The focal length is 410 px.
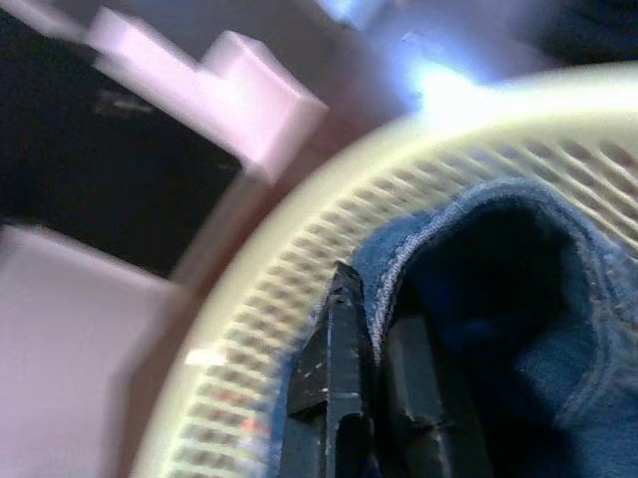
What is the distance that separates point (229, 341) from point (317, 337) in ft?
0.463

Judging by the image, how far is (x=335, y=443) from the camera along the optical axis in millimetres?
60

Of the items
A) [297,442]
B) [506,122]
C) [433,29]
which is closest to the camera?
[297,442]

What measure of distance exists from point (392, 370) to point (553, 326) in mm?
45

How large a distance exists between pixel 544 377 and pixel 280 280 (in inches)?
5.28

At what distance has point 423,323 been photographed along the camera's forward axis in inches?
2.98

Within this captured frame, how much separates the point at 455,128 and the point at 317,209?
0.068m

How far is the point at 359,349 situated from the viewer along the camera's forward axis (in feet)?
0.239

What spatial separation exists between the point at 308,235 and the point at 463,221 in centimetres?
10.8

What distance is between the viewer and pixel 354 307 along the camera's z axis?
83 millimetres

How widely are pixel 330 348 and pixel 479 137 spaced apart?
0.248ft

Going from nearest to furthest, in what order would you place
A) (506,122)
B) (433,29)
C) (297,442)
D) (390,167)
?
(297,442)
(506,122)
(390,167)
(433,29)

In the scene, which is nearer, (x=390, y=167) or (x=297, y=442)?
(x=297, y=442)

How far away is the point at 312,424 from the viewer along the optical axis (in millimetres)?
66

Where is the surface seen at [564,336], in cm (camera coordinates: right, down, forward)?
(5.3, 2.1, 8.8)

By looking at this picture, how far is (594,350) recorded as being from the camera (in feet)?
0.272

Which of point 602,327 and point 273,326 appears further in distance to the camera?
point 273,326

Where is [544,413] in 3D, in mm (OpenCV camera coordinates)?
(52, 41, 94)

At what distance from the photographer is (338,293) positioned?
87 mm

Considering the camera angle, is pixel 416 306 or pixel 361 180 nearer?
pixel 416 306

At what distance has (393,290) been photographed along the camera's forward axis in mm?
81

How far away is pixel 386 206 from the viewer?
174 mm

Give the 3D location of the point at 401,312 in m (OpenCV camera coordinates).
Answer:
(0.015, 0.014, 0.077)
